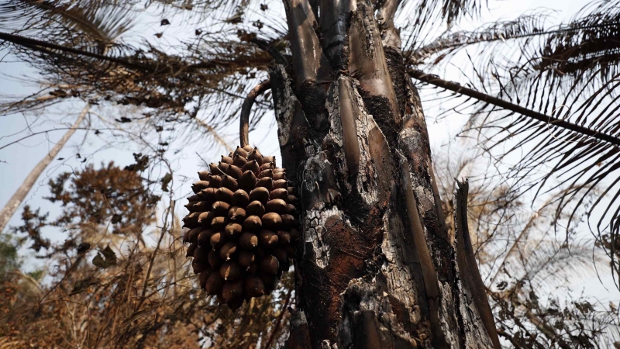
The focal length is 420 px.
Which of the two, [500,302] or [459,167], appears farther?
[459,167]

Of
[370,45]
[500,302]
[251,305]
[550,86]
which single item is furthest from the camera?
[251,305]

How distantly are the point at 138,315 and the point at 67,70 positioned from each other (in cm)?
187

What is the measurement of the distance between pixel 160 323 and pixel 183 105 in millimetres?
1582

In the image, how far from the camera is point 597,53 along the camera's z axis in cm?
237

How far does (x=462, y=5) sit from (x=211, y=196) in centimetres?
217

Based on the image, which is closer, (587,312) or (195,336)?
(587,312)

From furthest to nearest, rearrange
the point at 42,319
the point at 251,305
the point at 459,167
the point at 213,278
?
the point at 42,319
the point at 459,167
the point at 251,305
the point at 213,278

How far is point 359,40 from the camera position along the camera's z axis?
1.31m

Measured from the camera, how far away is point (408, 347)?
776mm

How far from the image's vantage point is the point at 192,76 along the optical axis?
2959mm

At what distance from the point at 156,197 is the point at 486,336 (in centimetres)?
237

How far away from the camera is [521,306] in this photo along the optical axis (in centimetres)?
370

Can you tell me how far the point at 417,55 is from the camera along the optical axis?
2.51 m

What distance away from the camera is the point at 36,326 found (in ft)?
18.7

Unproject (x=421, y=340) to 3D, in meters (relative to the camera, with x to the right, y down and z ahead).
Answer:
(0.21, 0.31, 0.80)

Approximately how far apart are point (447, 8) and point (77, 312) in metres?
4.46

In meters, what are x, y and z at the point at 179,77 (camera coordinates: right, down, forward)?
(-0.91, -0.67, 2.94)

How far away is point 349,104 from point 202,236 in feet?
1.68

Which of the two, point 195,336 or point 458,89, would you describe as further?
point 195,336

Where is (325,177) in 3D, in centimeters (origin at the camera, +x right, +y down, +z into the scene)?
(4, 1, 105)

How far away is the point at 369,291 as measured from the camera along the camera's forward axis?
0.85 m

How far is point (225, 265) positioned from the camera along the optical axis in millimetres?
1004
